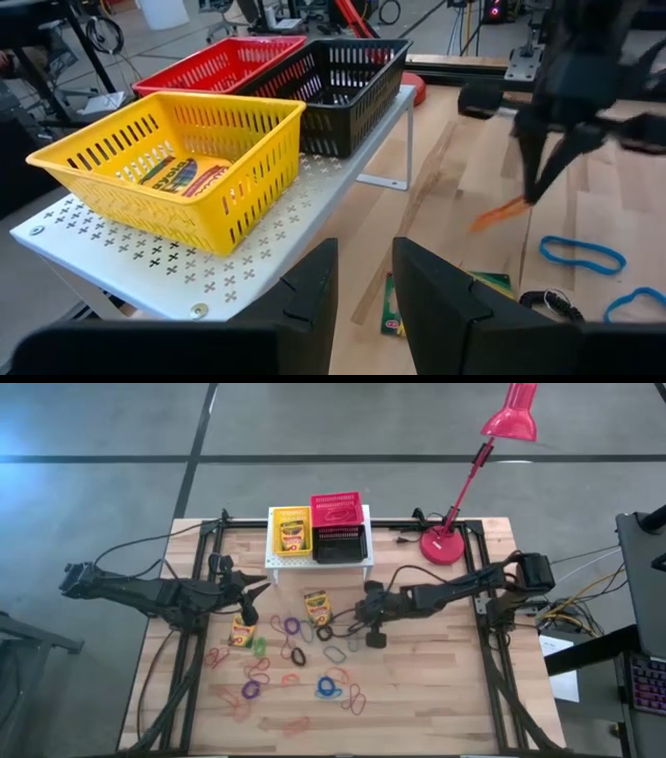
Seen from the wrist camera, the yellow basket at pixel (178,166) is offset from the fingertips by 0.138 m left.
Along the tool axis, the yellow basket at pixel (178,166) sits beyond the tool tip by 0.165 m.
